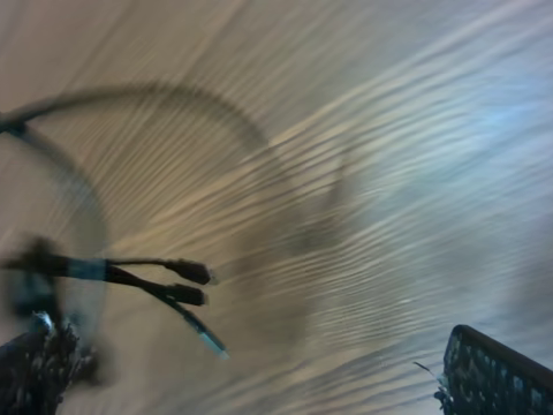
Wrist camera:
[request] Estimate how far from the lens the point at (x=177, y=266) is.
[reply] The depth is 358 mm.
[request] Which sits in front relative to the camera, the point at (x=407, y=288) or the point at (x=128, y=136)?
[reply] Going with the point at (x=407, y=288).
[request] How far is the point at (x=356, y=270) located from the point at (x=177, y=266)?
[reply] 180 mm or so.
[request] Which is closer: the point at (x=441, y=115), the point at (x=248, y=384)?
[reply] the point at (x=441, y=115)
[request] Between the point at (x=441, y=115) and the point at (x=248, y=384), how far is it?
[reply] Estimated: 257 mm.
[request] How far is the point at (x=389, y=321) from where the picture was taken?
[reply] About 249 mm from the camera.
